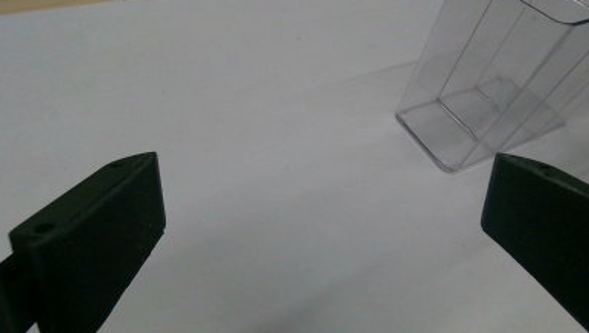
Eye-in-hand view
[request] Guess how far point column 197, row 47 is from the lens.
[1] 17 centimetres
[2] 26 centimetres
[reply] 2
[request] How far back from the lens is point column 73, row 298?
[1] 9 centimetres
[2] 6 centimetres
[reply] 2
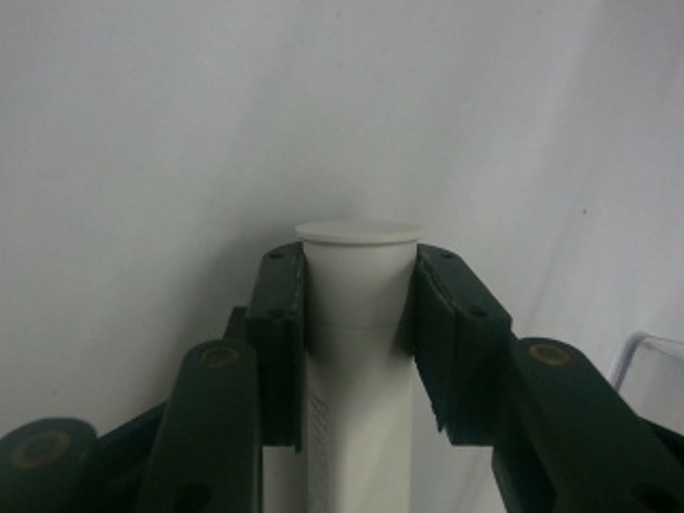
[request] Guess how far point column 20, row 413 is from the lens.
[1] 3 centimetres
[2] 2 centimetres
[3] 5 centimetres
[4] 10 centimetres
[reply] 4
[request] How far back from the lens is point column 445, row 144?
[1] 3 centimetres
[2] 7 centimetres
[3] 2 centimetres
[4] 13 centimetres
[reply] 4
